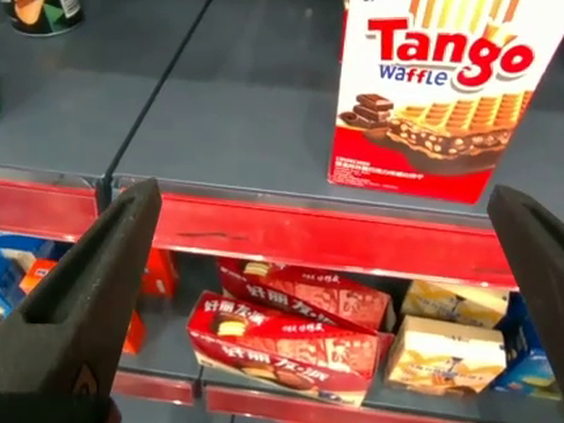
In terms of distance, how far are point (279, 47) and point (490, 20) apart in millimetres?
249

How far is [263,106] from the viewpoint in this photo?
35.1 centimetres

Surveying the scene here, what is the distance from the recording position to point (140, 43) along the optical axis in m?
0.412

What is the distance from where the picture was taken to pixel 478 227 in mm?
275

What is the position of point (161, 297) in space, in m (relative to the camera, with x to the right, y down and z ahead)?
(-0.199, 0.144, 0.721)

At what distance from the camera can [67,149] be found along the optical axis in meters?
0.318

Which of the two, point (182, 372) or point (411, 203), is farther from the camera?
point (182, 372)

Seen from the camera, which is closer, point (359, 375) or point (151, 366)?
point (359, 375)

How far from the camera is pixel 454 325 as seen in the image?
54.1 centimetres

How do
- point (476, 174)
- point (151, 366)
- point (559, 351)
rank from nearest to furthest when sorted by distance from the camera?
point (559, 351) → point (476, 174) → point (151, 366)

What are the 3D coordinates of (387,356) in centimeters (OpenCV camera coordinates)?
(15.4, 21.1, 61.8)

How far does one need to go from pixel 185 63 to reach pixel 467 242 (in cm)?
28.5

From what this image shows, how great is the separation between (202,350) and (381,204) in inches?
16.55

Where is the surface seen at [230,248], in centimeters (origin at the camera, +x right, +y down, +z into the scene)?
(-3.5, 2.6, 30.1)

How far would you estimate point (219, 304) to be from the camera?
0.587 m

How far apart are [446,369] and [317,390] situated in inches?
7.03

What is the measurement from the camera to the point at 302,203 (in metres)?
0.285

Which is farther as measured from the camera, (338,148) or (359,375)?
(359,375)

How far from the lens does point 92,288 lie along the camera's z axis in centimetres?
8.4

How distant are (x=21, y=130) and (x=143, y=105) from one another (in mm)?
91

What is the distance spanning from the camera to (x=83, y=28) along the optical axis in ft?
1.410

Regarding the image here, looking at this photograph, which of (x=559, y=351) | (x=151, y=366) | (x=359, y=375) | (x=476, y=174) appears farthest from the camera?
(x=151, y=366)
